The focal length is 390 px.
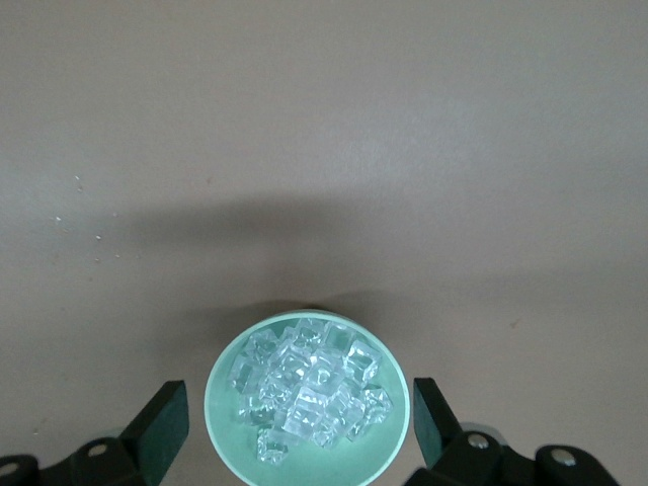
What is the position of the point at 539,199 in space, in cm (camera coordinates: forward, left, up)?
(28.7, -15.7, 3.3)

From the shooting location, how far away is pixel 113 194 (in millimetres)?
288

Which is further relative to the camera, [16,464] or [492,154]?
[492,154]

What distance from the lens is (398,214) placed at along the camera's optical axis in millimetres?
289

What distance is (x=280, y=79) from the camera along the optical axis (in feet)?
0.903

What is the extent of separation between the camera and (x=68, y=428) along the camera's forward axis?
31.6 cm

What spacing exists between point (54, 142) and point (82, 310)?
0.127 meters

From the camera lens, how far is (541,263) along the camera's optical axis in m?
0.294

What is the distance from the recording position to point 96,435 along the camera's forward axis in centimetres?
31.7

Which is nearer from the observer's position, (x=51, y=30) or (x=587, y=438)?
(x=51, y=30)

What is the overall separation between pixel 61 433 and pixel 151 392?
0.085 m

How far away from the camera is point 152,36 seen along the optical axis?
271mm

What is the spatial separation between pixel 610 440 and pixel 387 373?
0.207 meters

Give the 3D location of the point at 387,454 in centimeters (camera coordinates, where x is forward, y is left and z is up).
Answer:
(26.3, -4.1, -14.2)

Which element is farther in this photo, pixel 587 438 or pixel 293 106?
pixel 587 438

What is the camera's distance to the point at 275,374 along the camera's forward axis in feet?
0.904

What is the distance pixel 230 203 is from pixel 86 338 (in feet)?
0.518
